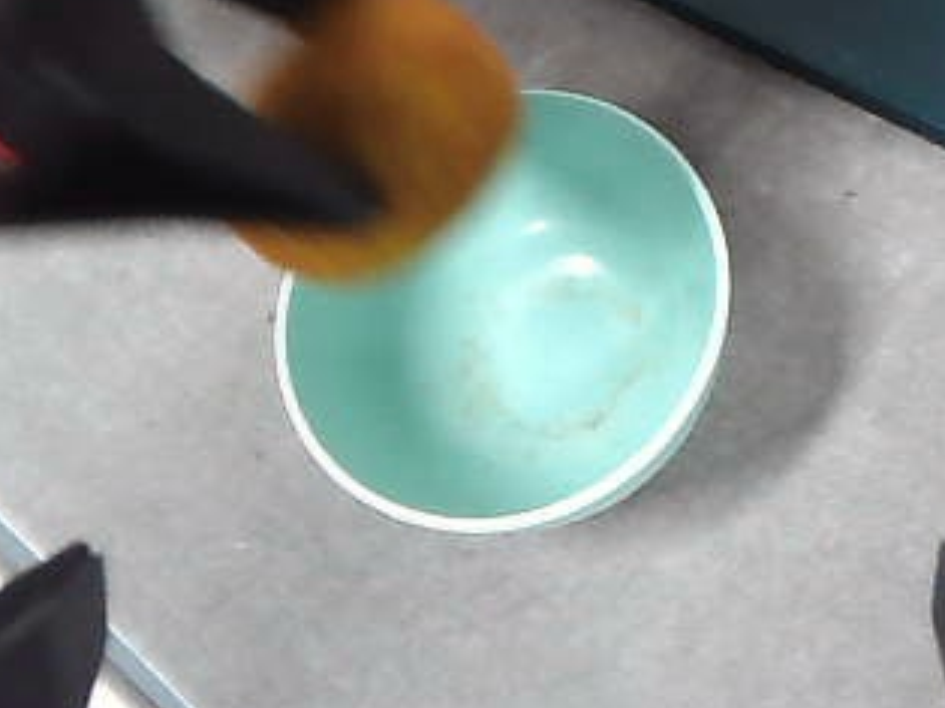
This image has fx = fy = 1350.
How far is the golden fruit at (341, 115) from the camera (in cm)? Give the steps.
Actual span ≈ 4.7 cm
Edge pixels: (277, 62), (460, 214)
Span in pixels = √((460 − 277)² + (214 − 62)²) = 238 px
Distance = focal length × actual span / span in pixels = 1350 × 4.7 / 238 = 26.7 cm
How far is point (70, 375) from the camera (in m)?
0.44
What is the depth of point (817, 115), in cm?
39.6
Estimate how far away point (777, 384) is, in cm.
36.7
